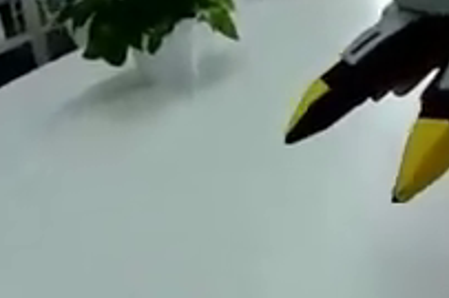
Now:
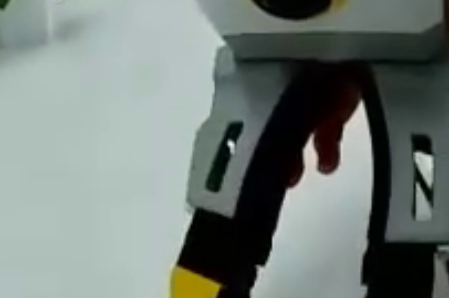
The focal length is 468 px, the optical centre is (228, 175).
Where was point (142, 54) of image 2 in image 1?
[279, 110]
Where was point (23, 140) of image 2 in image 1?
[188, 194]
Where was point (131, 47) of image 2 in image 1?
[269, 101]
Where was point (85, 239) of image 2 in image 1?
[243, 286]
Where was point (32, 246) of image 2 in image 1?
[206, 287]
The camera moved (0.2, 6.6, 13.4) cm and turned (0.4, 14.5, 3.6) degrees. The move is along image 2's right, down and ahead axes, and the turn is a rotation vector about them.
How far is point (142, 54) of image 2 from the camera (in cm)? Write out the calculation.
Same point in image 1: (279, 110)
Lens distortion: too large to triangulate
Depth: about 60.8 cm
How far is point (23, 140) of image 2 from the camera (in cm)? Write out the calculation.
Same point in image 1: (188, 194)
Lens distortion: too large to triangulate
Depth: about 39.6 cm
